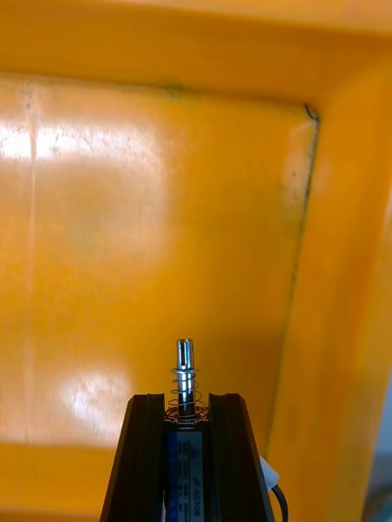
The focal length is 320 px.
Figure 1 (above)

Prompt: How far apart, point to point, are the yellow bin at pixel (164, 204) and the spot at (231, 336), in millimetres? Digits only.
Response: 87

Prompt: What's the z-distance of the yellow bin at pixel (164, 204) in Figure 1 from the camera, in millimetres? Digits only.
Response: 179

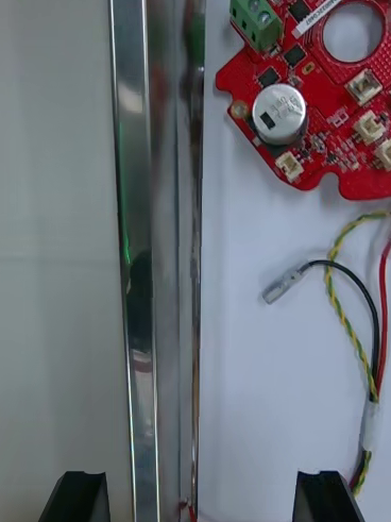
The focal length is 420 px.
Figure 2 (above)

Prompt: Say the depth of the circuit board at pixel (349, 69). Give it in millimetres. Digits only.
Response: 135

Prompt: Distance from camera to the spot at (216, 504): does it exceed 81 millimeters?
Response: Yes.

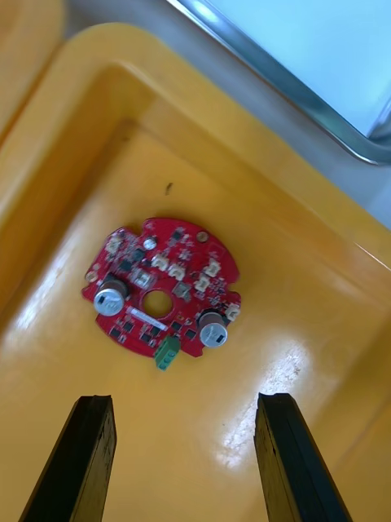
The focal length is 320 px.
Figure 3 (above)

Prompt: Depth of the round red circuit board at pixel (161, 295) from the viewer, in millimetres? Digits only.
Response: 199

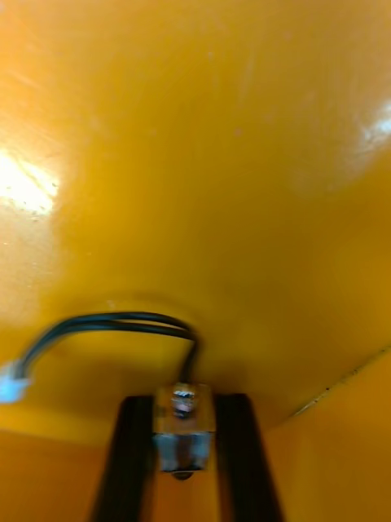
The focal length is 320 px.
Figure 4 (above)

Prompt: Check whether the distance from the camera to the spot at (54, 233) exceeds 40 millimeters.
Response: Yes.

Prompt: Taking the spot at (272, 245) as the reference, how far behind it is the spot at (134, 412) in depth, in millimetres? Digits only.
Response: 24

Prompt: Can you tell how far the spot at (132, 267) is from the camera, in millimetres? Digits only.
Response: 67

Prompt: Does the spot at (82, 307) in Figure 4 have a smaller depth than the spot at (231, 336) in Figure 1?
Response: Yes.

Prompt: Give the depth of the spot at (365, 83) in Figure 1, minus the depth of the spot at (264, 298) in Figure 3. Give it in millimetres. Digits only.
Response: -79

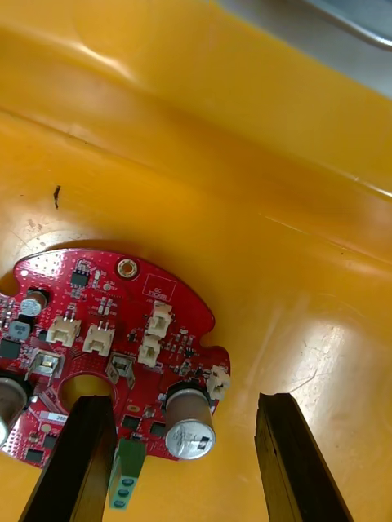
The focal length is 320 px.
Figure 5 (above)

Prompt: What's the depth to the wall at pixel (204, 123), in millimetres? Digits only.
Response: 111

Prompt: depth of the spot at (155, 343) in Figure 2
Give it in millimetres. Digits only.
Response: 143

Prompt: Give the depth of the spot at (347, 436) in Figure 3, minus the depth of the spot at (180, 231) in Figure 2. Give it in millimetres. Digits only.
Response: 85

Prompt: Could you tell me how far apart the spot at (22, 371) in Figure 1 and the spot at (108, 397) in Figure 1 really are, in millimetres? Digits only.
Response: 54

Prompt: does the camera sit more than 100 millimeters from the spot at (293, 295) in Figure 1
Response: Yes.

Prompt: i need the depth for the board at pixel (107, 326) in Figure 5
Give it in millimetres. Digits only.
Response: 104

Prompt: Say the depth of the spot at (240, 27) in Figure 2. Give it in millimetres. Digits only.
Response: 138

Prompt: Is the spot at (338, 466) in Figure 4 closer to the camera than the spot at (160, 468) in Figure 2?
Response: Yes.

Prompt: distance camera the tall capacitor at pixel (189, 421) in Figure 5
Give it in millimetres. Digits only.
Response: 98

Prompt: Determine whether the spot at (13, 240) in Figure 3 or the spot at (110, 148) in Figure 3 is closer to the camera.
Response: spot at (13, 240) in Figure 3

